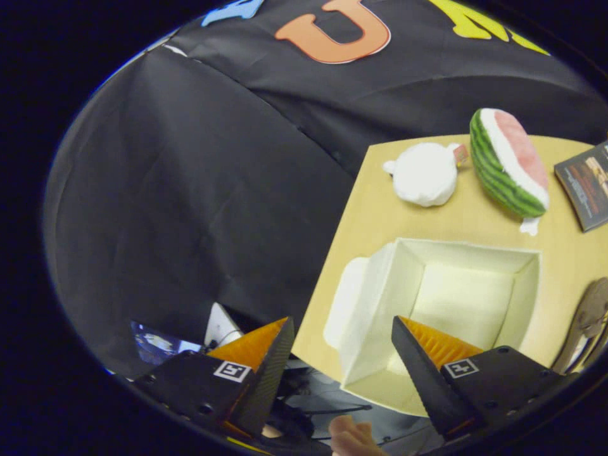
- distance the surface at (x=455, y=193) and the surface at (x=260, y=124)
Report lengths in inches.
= 28.3
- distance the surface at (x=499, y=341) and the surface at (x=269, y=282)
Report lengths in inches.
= 37.7
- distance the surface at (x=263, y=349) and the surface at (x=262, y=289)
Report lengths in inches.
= 36.8
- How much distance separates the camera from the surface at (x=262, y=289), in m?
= 0.971
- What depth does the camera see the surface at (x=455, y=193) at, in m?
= 0.358
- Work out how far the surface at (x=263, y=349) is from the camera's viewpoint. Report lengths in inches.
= 3.8
